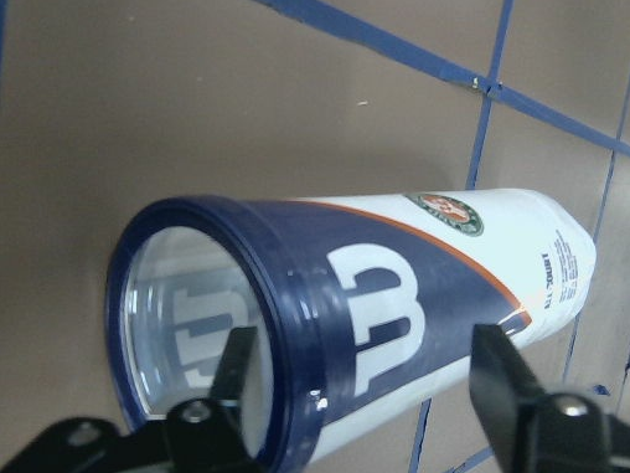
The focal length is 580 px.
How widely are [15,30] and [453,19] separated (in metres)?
0.197

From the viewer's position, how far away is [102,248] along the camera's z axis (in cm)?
16.6

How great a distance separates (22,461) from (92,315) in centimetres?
7.4

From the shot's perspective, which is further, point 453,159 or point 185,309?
point 453,159

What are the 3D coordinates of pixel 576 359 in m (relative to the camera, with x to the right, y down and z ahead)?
(0.239, 0.112, 0.530)

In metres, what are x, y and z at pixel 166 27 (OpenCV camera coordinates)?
(-0.043, -0.060, 0.165)

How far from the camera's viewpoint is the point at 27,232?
150 millimetres

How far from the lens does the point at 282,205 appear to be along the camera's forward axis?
0.503 feet

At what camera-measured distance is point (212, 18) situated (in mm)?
175

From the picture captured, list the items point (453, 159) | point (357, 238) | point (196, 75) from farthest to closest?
point (453, 159) → point (196, 75) → point (357, 238)

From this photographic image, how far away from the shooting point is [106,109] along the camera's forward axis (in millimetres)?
158

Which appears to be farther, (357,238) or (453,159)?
(453,159)

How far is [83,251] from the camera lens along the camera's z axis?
0.533ft

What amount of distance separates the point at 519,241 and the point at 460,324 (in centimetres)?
5.5

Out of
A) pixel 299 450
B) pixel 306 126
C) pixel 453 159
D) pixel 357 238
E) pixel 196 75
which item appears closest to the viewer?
pixel 299 450

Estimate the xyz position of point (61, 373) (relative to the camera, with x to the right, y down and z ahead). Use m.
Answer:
(-0.071, 0.038, 0.166)

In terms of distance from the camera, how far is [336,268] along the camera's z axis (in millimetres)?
142

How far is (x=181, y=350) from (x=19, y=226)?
5.8 centimetres

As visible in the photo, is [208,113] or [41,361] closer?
[41,361]

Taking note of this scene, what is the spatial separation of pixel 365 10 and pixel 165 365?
15.0 cm

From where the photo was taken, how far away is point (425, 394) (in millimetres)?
172

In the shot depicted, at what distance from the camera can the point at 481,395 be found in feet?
0.387

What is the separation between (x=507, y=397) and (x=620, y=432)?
22 mm
